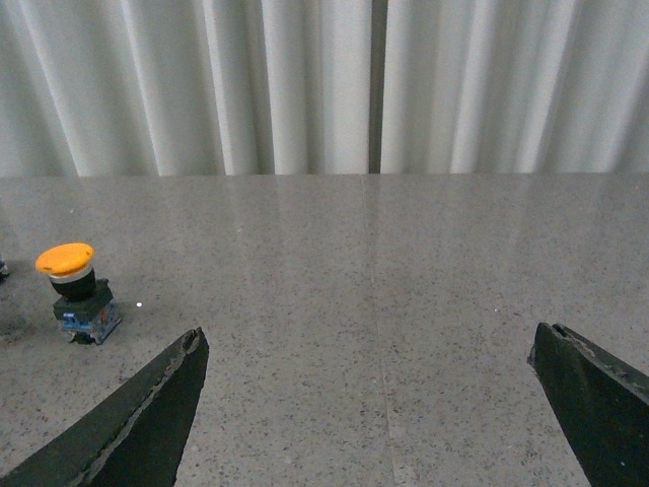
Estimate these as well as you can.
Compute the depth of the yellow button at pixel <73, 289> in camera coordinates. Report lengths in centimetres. I'd estimate 30.4 centimetres.
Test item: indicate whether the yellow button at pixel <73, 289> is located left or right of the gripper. For the yellow button at pixel <73, 289>, it's left.
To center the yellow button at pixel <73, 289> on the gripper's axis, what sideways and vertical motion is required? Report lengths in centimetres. The gripper should go 19.9 centimetres to the left and 11.0 centimetres down.
